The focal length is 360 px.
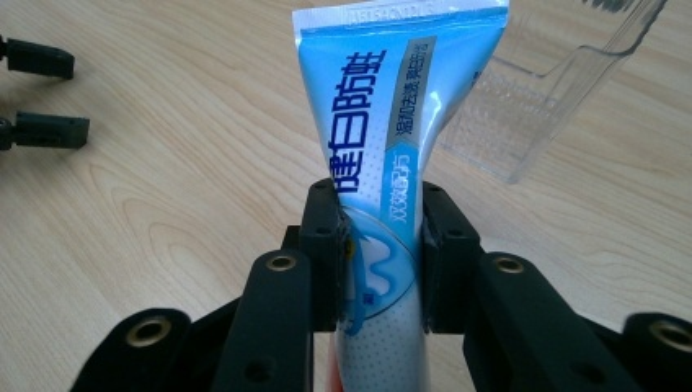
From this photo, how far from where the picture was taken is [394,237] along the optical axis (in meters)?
0.081

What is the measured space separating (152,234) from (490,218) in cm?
21.1

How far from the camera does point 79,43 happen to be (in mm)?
318

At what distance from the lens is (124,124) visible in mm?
270

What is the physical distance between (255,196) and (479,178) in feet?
0.473

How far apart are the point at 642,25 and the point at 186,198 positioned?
0.819 feet

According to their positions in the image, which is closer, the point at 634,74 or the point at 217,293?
the point at 217,293

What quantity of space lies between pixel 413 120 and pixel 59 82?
0.344 m

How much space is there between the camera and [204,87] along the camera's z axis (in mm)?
280

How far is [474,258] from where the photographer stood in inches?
2.92

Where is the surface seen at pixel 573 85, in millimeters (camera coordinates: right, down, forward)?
(94, -45, 143)

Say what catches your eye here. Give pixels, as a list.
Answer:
- clear plastic box [531,106]

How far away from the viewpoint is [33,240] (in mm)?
230

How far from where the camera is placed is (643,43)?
0.266m

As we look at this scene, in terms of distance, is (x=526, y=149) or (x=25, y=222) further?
(x=25, y=222)

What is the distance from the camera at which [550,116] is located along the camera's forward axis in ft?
0.537

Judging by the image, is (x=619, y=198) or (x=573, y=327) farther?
(x=619, y=198)

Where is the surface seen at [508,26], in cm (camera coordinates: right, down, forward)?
(13.2, -13.7, 28.3)
